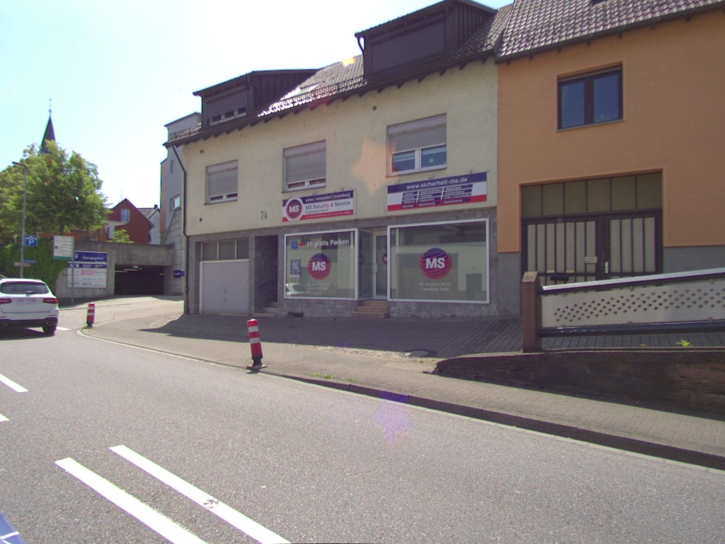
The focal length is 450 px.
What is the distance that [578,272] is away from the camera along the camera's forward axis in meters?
11.1

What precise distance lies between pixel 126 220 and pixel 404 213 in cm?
6731

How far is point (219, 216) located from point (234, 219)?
910 mm

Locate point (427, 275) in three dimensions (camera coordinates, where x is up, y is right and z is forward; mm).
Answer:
(-112, 1794, 12882)

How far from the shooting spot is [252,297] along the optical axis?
53.5 ft

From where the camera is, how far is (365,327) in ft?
42.1

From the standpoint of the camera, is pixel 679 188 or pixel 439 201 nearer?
pixel 679 188

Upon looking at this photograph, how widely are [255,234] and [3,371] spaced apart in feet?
30.9

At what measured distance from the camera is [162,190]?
41114mm

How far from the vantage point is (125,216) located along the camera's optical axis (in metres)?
68.3

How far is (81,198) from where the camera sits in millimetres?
28262

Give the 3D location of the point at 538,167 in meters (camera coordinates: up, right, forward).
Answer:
(2.48, 4.29, 11.36)

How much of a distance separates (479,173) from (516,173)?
0.93 m

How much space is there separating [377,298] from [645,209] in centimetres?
754

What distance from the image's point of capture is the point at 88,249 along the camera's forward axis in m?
28.8

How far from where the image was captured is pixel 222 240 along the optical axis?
1725 cm

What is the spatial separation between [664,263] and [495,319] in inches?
148

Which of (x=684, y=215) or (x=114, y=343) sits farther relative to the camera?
(x=114, y=343)

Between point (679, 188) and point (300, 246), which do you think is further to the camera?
point (300, 246)

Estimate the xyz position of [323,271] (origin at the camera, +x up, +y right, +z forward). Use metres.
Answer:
(0.01, -1.29, 14.71)

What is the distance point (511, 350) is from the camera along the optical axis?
880cm

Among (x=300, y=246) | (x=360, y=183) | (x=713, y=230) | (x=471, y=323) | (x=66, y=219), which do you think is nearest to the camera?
(x=713, y=230)

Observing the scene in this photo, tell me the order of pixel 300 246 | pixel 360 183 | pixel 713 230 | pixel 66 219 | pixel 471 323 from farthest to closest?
pixel 66 219
pixel 300 246
pixel 360 183
pixel 471 323
pixel 713 230
